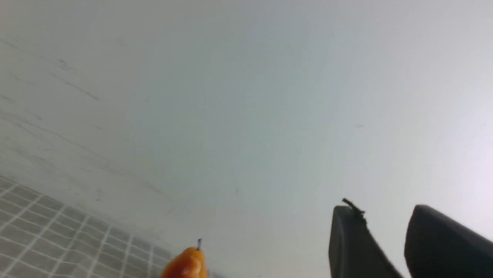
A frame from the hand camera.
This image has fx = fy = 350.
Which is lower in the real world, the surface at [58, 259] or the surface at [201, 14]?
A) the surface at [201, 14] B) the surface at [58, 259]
B
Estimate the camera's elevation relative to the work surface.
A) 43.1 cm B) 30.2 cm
B
